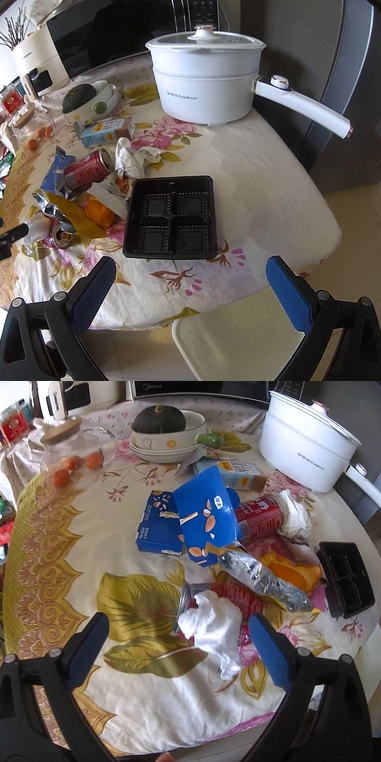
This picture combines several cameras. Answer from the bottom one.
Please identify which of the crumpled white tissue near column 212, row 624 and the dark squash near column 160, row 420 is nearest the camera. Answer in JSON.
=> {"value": "crumpled white tissue"}
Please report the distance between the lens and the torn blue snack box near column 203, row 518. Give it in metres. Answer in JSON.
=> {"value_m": 0.187}
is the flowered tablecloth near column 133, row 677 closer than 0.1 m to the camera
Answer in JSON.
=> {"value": false}
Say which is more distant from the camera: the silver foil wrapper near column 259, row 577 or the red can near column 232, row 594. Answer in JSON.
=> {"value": "red can"}
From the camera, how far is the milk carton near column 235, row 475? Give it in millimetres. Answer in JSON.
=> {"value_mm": 246}
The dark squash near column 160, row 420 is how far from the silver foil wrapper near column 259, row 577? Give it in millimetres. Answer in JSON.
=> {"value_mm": 299}
